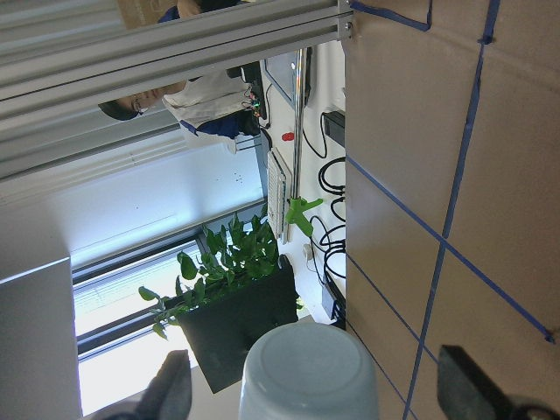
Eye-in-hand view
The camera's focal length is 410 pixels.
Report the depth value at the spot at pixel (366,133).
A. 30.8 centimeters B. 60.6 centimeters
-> B.
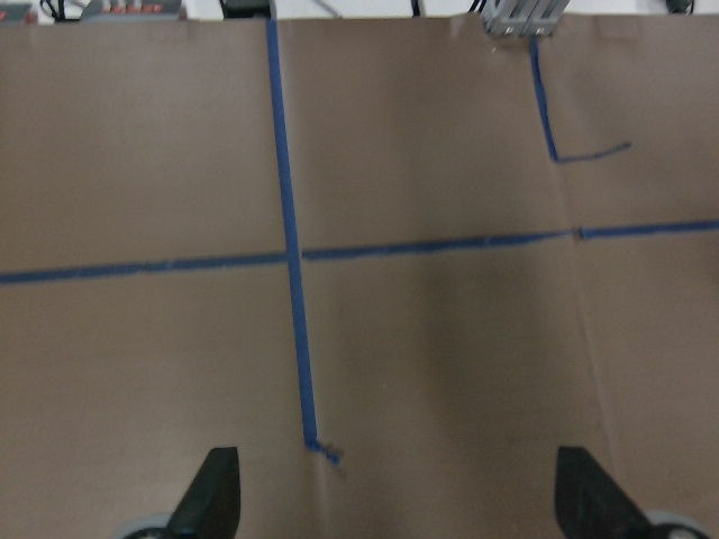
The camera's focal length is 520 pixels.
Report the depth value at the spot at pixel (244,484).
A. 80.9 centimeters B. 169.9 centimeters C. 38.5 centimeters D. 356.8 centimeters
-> C.
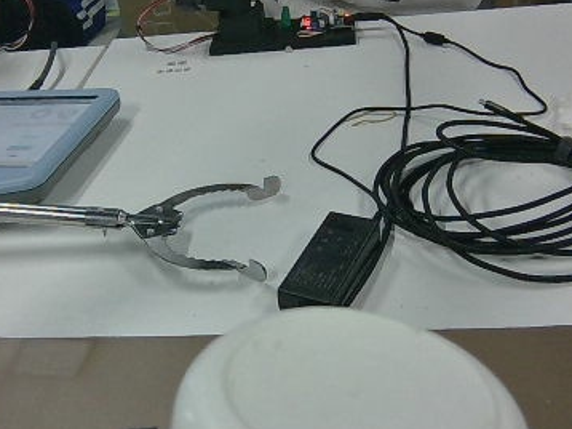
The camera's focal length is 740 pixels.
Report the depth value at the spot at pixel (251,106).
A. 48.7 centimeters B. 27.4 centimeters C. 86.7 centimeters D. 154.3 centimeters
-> C.
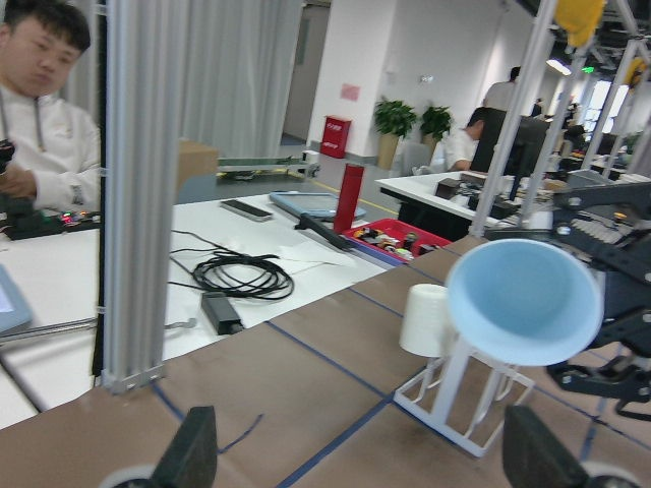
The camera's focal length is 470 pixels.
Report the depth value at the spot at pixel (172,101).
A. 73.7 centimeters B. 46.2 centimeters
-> B.
